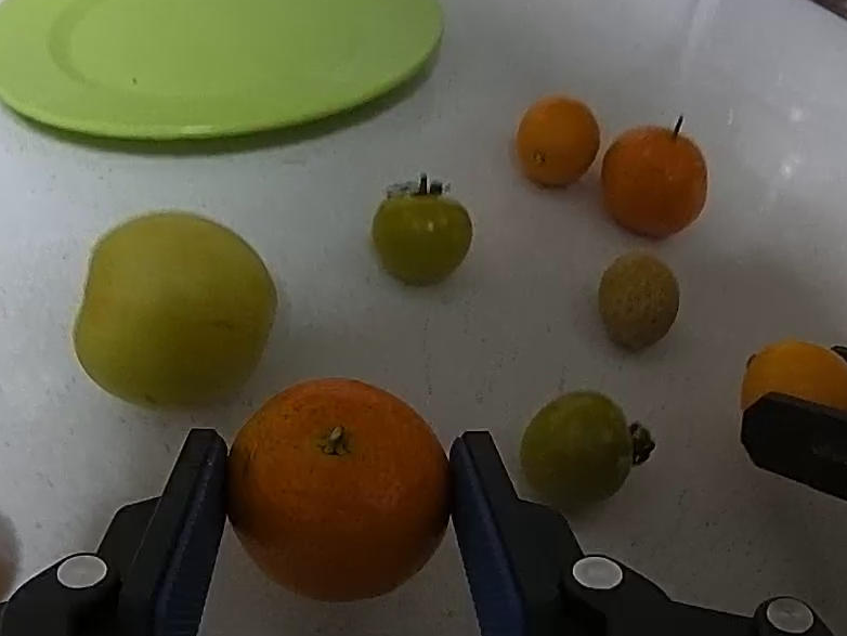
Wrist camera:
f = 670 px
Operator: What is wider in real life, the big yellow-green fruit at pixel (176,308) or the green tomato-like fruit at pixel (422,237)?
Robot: the big yellow-green fruit
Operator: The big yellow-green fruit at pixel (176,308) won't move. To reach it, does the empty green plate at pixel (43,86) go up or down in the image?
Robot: down
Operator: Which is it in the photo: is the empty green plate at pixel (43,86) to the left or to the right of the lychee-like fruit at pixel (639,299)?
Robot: left
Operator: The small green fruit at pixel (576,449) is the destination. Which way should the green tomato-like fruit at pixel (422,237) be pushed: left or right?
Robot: right
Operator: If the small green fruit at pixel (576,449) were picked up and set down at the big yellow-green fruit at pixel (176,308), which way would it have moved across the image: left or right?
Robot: left
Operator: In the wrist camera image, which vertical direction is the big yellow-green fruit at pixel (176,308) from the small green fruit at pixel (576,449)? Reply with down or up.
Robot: up
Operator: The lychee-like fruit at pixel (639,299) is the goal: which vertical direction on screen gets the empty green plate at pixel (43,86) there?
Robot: down
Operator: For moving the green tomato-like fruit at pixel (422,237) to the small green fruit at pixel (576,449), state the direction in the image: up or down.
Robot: down
